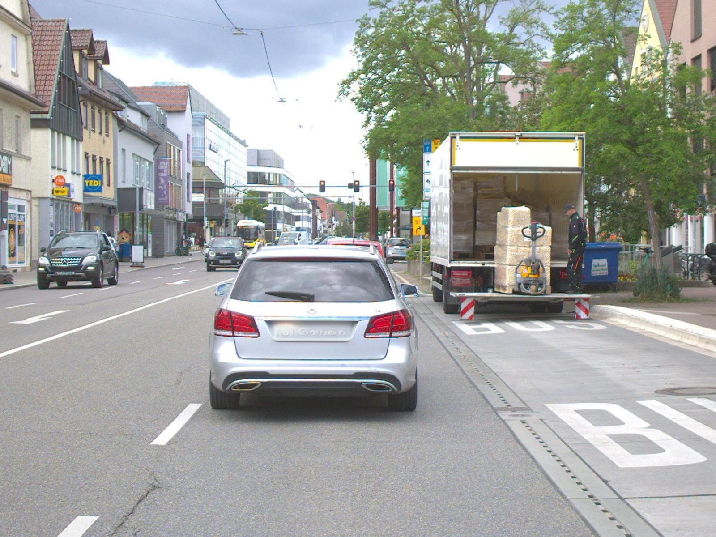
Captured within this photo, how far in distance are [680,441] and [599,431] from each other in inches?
37.4

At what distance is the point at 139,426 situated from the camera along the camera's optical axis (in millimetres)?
12648

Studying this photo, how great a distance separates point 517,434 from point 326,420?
1.65 meters

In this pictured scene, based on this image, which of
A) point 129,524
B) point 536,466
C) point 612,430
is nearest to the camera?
point 129,524

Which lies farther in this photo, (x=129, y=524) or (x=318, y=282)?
(x=318, y=282)

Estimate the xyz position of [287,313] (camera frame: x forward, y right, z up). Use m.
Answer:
(12.40, -0.57, -0.36)

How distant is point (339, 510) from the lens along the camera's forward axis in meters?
8.80

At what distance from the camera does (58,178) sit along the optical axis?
6853 centimetres

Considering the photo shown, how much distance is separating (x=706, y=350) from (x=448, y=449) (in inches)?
371

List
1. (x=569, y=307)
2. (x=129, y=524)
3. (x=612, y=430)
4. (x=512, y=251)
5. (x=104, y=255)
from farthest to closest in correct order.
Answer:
(x=104, y=255)
(x=569, y=307)
(x=512, y=251)
(x=612, y=430)
(x=129, y=524)

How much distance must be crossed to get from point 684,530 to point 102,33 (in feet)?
244

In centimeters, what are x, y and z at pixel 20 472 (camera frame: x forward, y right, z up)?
(992, -219, -131)

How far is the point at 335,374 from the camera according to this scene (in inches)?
483

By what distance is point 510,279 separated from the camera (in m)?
28.4

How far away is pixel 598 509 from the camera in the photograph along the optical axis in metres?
8.99

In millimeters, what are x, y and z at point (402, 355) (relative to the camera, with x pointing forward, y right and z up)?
(12404, 359, -695)

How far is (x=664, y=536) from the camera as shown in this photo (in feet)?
26.5

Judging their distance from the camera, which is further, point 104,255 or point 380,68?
point 380,68

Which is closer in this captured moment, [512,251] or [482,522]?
[482,522]

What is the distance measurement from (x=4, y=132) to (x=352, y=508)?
5048 cm

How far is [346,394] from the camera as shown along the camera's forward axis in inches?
485

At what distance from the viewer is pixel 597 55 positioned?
36.6 metres

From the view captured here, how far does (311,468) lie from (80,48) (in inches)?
2531
